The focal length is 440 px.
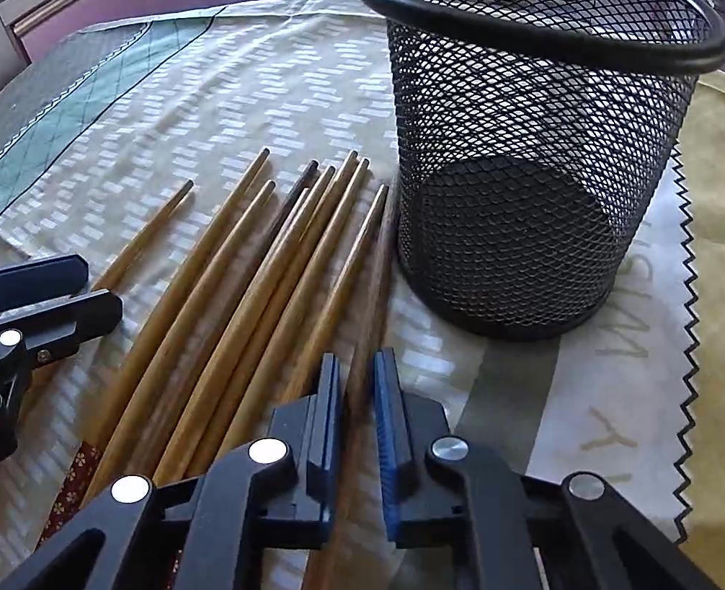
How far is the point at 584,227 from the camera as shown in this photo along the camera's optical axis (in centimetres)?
9.3

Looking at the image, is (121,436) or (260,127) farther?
(260,127)

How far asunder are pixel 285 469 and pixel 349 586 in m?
0.05

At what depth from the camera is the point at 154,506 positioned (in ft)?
0.22

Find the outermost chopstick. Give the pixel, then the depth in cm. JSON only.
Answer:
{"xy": [377, 297], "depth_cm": 14.2}

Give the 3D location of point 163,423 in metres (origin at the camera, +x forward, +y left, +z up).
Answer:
(0.125, 0.062, -0.041)

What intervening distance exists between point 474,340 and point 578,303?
3.4 cm

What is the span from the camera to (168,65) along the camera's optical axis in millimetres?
273

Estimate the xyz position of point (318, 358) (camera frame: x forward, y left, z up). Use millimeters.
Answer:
(132, 13, -19)

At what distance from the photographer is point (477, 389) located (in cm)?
12.4

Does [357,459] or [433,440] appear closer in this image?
[433,440]

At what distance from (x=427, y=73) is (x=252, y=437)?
0.10 metres

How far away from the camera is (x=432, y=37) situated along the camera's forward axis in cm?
6.9

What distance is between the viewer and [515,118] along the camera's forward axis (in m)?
0.07

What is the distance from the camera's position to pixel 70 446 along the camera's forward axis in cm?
12.4

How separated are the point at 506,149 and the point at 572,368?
75mm

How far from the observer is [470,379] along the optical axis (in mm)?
126

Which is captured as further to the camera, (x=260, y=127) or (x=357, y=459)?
(x=260, y=127)

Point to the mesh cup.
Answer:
(538, 134)
